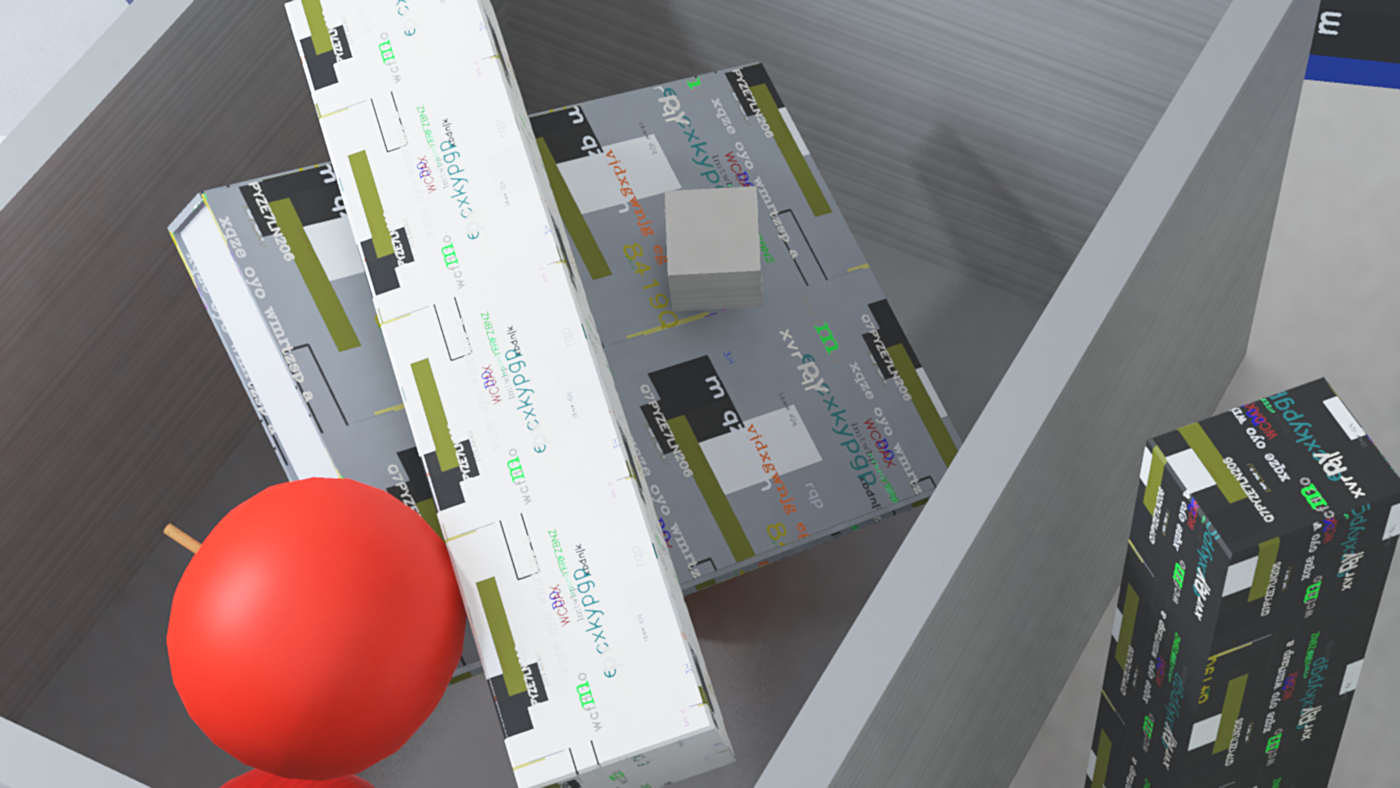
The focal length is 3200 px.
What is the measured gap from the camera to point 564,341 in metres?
0.715

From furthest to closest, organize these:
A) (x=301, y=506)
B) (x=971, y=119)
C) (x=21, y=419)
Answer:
(x=971, y=119) > (x=21, y=419) > (x=301, y=506)

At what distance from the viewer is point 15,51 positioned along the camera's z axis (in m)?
0.886

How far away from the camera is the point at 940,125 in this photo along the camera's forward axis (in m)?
0.938

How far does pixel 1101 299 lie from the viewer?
74.9 cm

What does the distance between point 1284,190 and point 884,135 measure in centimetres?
14.1

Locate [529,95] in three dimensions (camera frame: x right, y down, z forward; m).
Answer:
(-0.054, -0.095, 1.019)

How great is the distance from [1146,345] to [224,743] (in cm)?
25.8

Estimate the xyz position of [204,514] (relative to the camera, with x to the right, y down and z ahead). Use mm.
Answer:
(-142, 35, 917)

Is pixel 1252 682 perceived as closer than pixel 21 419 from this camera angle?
Yes

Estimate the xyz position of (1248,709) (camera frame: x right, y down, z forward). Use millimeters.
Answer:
(125, 72, 727)

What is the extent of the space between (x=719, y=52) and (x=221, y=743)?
0.337 metres

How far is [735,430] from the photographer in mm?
819

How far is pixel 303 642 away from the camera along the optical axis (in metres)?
0.677

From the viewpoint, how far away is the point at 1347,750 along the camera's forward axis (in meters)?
0.871

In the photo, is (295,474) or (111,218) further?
(111,218)

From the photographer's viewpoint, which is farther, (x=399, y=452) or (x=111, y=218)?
(x=111, y=218)

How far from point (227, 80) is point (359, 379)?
12.3cm

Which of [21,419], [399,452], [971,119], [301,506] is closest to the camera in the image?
[301,506]

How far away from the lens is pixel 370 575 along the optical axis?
26.91 inches

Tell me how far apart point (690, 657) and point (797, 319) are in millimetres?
179

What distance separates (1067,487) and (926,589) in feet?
0.321

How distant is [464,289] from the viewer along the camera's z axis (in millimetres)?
722
